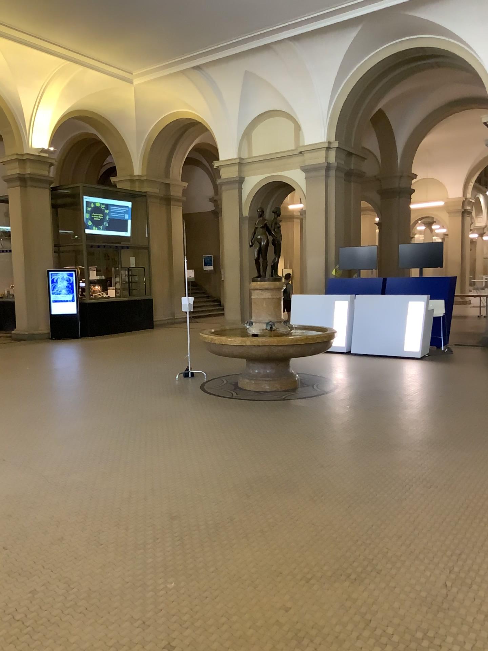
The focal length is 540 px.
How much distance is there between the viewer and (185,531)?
336 cm

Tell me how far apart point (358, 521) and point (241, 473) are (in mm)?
1148

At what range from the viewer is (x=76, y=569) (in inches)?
116

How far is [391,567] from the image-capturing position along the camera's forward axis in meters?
2.91

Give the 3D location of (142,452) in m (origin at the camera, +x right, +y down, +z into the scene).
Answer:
(-0.90, 1.20, 4.82)

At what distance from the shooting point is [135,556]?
3066 millimetres

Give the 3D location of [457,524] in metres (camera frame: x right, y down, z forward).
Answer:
(1.34, 1.28, 3.38)

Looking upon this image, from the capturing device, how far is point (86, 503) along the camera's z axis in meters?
3.79

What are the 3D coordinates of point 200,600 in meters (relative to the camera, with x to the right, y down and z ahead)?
(-0.21, 1.38, 2.65)

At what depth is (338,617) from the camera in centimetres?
250

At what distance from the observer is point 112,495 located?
3.91 m

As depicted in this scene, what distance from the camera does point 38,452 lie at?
4.79 meters

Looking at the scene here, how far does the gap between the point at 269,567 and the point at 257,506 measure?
2.56 feet

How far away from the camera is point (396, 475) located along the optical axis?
13.8 ft
